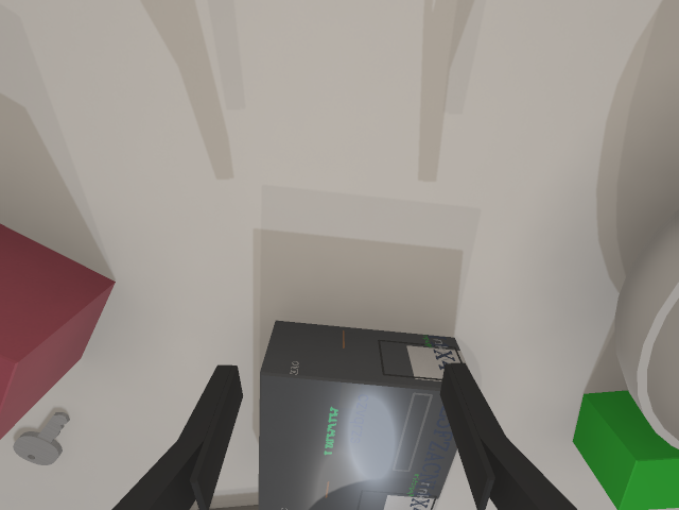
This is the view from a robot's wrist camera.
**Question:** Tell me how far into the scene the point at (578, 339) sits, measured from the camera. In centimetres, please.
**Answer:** 16.0 centimetres

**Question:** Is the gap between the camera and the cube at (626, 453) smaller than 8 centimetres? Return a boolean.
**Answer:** false

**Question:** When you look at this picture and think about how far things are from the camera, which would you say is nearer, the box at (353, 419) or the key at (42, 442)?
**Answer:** the box

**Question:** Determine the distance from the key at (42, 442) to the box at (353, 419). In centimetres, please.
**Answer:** 18.1 centimetres

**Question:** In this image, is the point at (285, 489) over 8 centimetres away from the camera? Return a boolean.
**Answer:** true

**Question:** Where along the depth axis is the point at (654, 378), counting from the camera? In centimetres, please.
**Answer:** 14.3 centimetres

